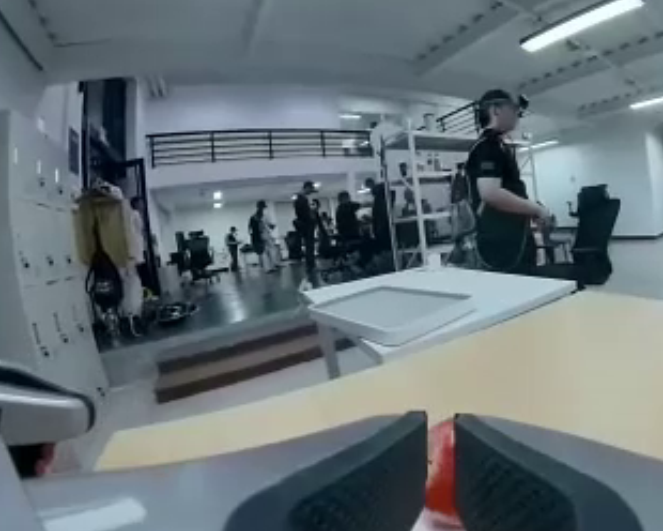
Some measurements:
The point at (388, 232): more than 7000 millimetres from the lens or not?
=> no
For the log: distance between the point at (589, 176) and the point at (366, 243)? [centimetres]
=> about 350.8 centimetres
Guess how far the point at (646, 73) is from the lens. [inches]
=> about 100.4 inches
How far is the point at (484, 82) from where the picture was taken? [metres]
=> about 3.669 metres
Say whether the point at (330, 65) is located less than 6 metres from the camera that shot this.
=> yes
